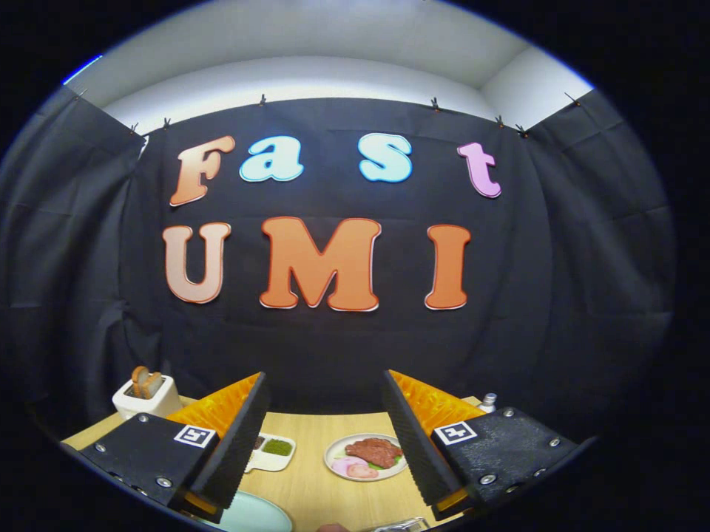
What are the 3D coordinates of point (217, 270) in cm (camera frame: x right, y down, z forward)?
(-45.2, 1.2, 71.2)

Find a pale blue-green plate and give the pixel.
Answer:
(254,515)

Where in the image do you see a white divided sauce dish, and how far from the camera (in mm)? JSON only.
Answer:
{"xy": [270, 451], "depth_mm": 380}

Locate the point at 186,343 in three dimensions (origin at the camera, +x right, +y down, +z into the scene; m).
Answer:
(-0.619, 0.329, 0.700)

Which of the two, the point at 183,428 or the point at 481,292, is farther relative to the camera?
the point at 481,292

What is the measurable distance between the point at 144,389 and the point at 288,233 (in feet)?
2.155

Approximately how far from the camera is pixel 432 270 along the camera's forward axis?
75.0 cm

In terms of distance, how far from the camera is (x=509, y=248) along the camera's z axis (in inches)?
30.42

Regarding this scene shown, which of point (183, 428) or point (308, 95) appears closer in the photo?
point (183, 428)

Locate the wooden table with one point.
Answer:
(313,480)

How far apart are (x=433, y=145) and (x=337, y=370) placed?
3.204ft

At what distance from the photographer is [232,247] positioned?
716mm

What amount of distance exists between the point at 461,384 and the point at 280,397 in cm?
67.6

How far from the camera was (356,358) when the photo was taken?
0.727 m

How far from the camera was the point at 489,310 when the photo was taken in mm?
765

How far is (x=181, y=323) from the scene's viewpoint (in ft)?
2.305

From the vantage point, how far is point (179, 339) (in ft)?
2.296

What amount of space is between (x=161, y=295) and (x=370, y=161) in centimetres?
95.5

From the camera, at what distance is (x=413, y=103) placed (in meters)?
0.786
